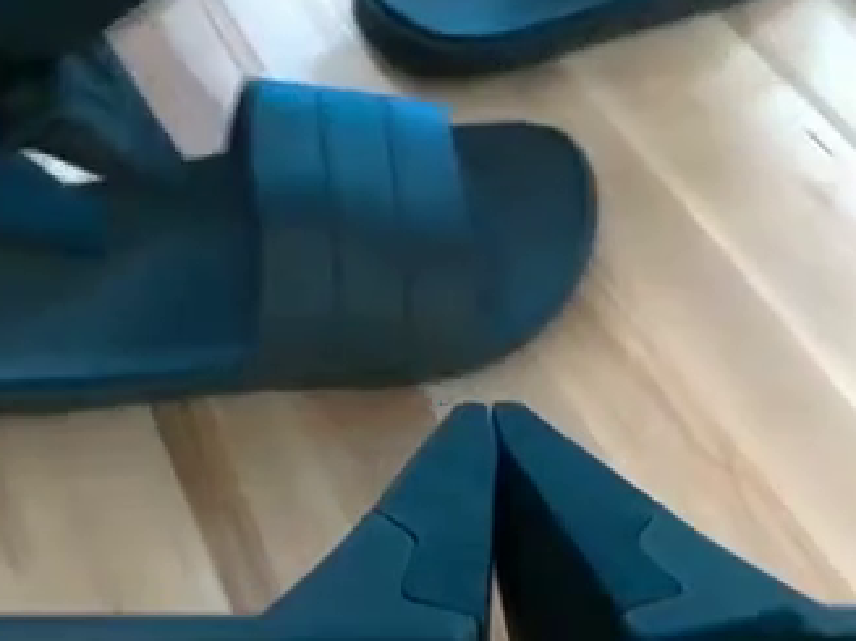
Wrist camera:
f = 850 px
[request] Let's figure out how wide the strap at (352, 155) is. Answer in inches.
[reply] Approximately 3 inches
[request] How much distance separates the camera from the strap at (352, 155), in inches?
[reply] Approximately 11 inches
